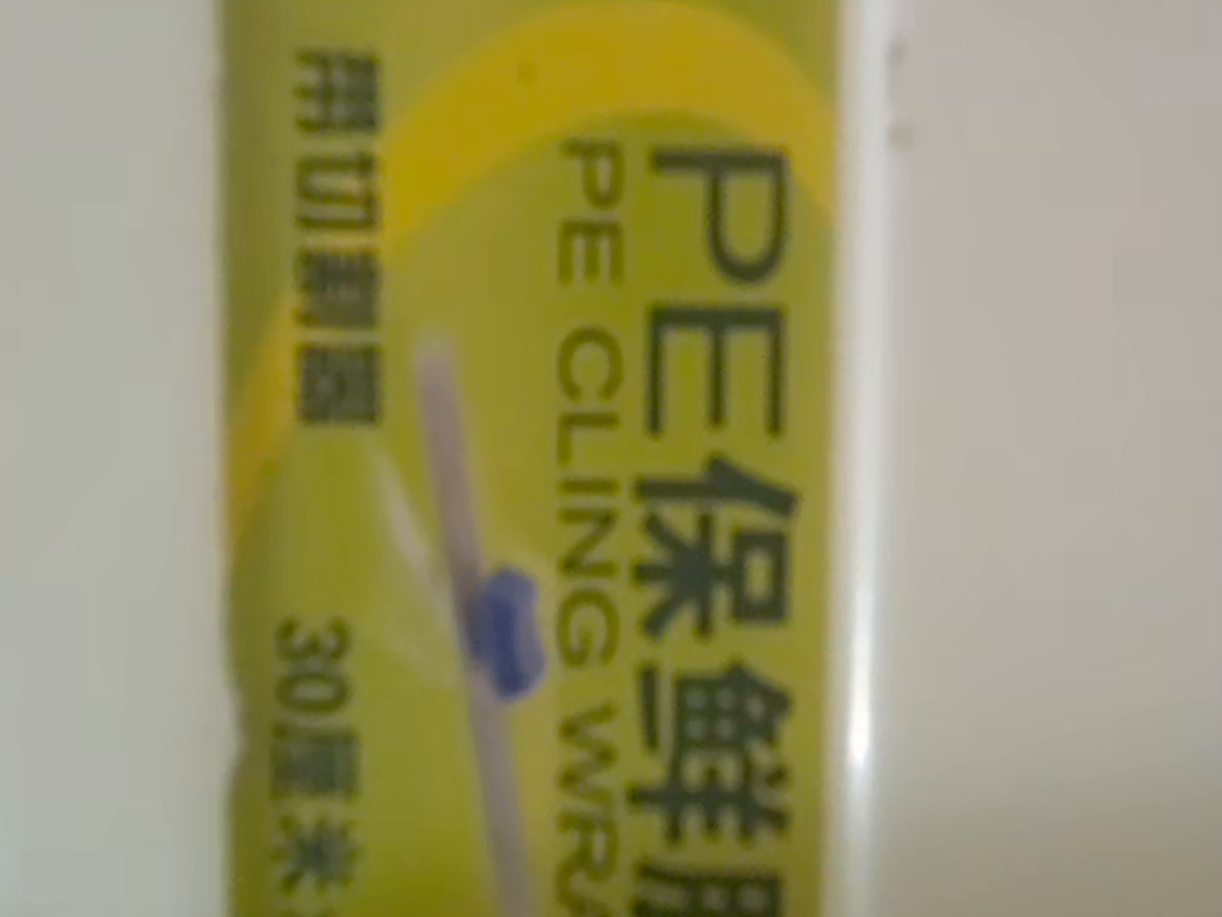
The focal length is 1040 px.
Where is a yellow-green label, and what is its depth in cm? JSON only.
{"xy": [444, 185], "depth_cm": 5.3}
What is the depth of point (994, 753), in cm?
5.5
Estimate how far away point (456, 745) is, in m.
0.06
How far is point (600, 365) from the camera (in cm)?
5.4
